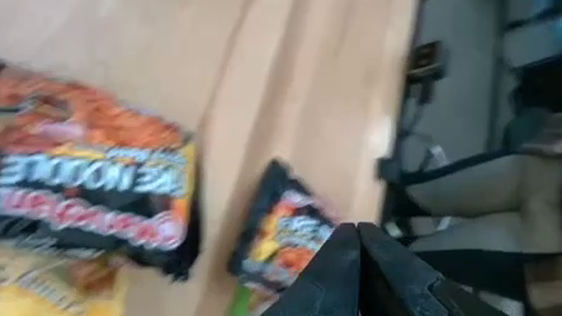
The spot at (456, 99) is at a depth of 2058 mm.
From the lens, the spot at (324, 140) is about 427 mm away.
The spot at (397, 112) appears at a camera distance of 504 mm.
